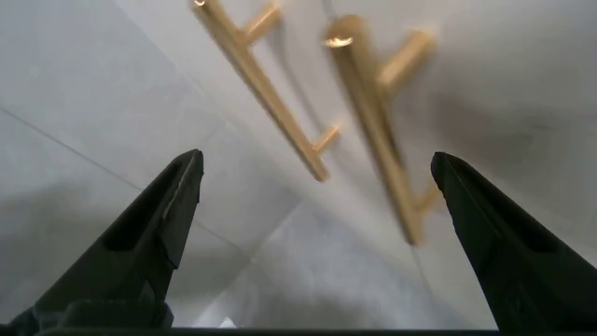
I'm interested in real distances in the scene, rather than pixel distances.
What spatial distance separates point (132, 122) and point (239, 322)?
600mm

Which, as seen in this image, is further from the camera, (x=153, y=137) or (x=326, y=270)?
(x=326, y=270)

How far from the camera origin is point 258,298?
0.82 m

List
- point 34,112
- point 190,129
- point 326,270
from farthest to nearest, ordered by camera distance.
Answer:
1. point 326,270
2. point 190,129
3. point 34,112

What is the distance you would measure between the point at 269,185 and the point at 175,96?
13.22 inches

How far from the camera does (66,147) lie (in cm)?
45.9

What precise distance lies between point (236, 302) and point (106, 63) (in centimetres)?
67.8

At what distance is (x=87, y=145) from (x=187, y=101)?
170mm

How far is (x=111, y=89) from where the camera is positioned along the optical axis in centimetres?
45.2

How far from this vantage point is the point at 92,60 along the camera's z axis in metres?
0.42

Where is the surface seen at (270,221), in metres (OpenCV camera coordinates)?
(-0.075, 0.155, 0.856)

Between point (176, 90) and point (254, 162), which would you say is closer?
point (176, 90)

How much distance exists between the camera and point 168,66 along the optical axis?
493 mm

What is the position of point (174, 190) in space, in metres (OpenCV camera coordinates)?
(-0.044, 0.009, 0.108)

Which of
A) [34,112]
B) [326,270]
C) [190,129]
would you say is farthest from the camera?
[326,270]

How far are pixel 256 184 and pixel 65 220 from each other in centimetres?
38.1

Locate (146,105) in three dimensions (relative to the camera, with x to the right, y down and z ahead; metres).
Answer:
(-0.245, -0.098, 0.496)

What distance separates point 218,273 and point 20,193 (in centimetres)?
48.8

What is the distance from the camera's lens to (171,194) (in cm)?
10.6

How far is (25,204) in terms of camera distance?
0.47 metres

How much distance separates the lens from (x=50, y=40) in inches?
15.12

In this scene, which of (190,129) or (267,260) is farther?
(267,260)

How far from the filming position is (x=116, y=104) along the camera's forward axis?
0.47m
